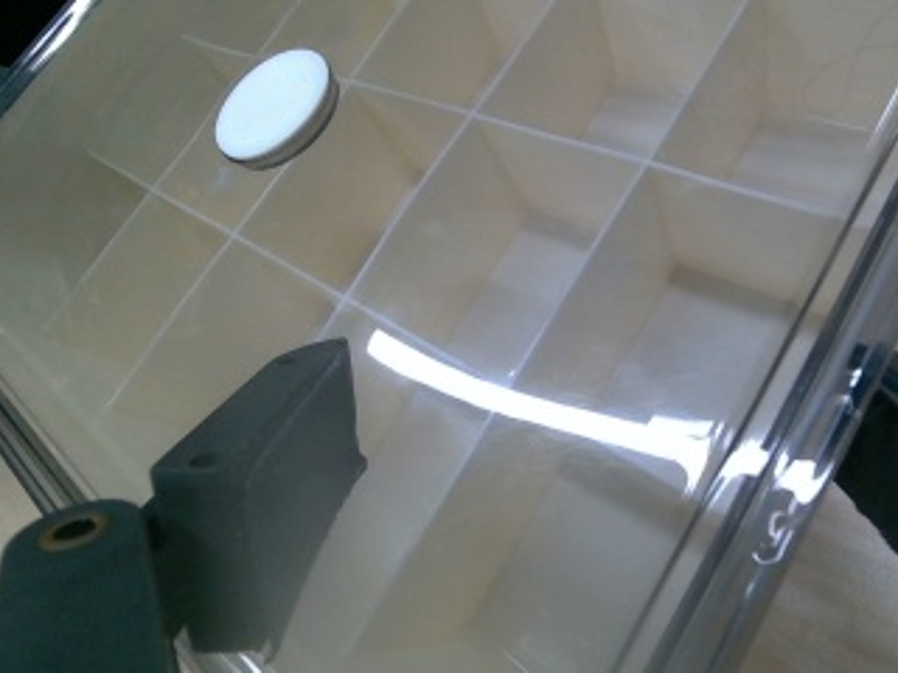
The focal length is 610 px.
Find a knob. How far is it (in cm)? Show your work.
Location: (276, 107)
Opposite edges: (228, 158), (323, 63)
Apparent size = √((323 − 228)² + (158 − 63)²) = 134 px
Physical size ≈ 3.3 cm
Distance from the camera = focal length × physical size / apparent size = 610 × 3.3 / 134 = 15.0 cm
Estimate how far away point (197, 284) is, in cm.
18.7
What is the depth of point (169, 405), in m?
0.192
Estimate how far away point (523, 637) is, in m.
0.159
